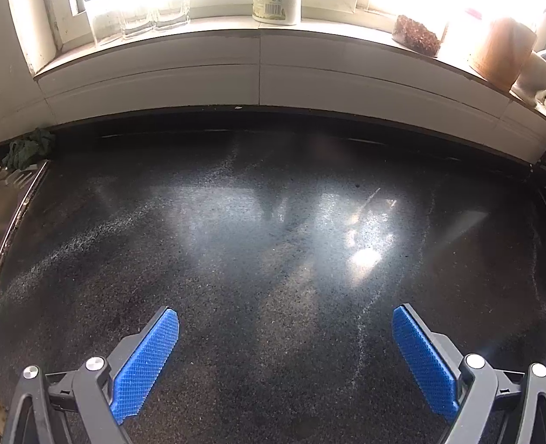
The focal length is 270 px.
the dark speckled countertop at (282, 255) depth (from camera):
11.8 inches
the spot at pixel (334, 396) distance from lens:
8.4 inches
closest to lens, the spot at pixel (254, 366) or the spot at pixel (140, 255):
the spot at pixel (254, 366)
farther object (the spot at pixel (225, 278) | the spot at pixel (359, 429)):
the spot at pixel (225, 278)
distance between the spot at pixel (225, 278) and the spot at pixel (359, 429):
8.5 inches
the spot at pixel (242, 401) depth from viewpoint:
8.3 inches
